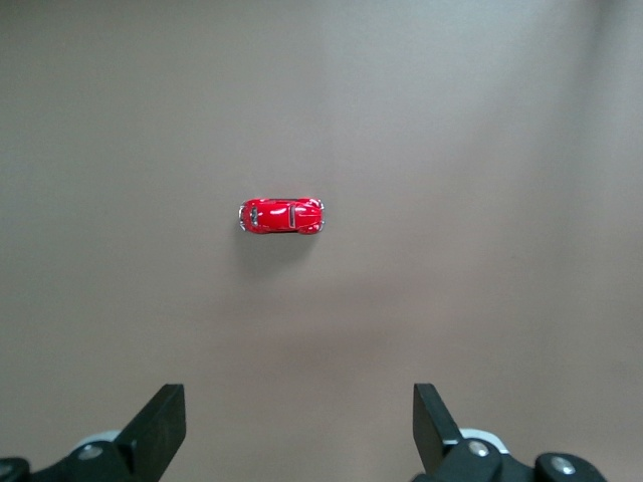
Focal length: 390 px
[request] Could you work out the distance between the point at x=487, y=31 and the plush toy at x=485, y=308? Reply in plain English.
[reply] I'd need a view that shows the plush toy, and this one doesn't.
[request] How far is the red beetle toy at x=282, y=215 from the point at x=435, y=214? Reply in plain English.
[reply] The real-world distance between the red beetle toy at x=282, y=215 and the point at x=435, y=214 is approximately 21.0 centimetres.
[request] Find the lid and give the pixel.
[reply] I can't spot any lid.
